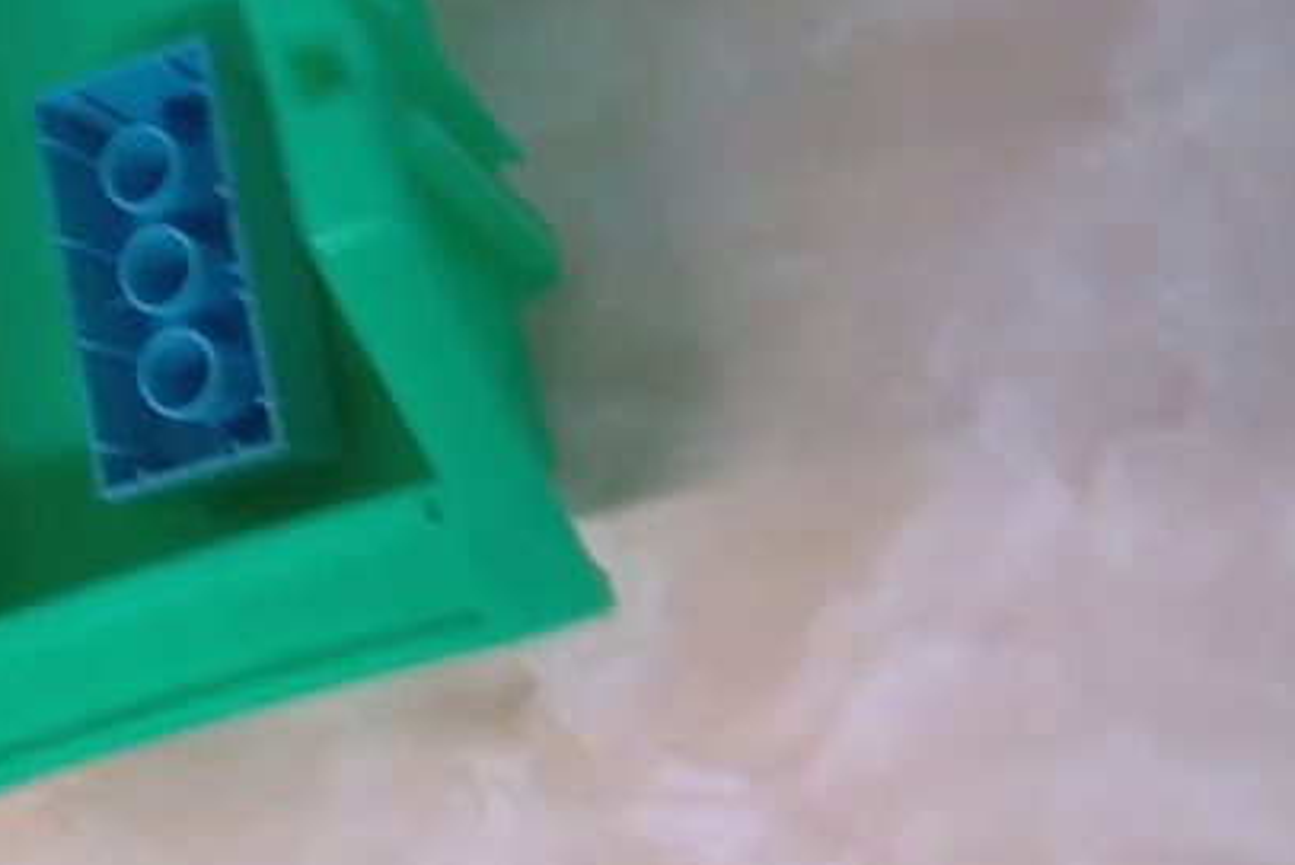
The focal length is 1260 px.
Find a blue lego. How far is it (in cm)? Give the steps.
Pixel: (170, 336)
Edge pixels: (69, 287), (244, 253)
Span in the image = √((244 - 69)² + (287 - 253)²) = 178 px
Actual span ≈ 2.7 cm
Depth = focal length × actual span / span in the image = 1260 × 2.7 / 178 = 19.1 cm
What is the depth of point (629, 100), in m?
0.194
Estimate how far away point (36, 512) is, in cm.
21.6
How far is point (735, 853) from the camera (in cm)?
18.7
